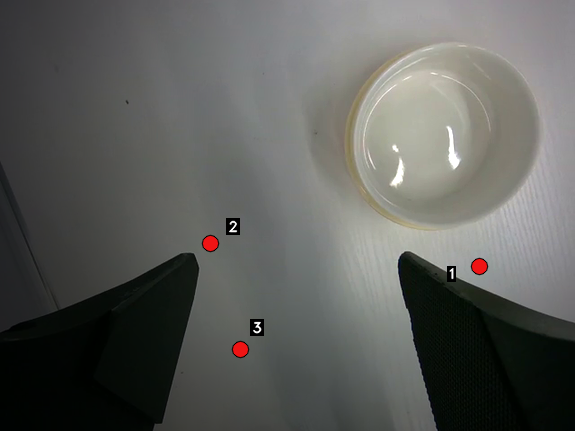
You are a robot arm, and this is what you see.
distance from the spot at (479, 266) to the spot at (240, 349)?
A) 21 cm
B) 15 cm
A
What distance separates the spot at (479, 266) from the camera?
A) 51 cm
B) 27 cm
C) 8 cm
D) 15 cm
B
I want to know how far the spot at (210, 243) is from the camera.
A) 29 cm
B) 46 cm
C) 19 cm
A
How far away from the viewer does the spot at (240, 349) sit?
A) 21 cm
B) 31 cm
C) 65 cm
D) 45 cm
B
